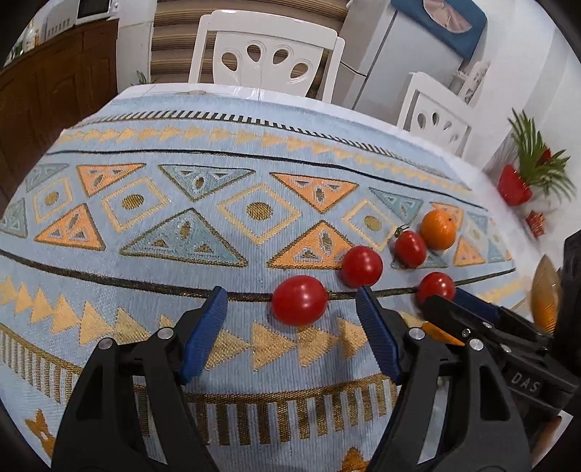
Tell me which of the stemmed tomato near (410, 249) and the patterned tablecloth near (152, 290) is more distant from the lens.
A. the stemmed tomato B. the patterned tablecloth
A
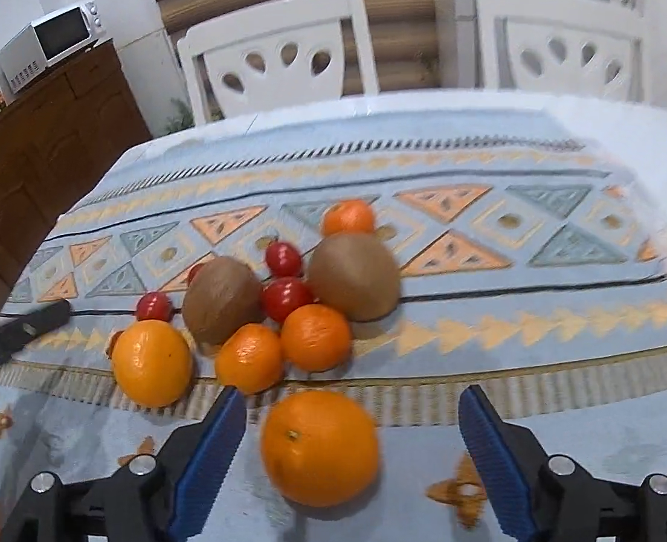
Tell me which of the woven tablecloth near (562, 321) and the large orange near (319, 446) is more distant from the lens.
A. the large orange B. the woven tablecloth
B
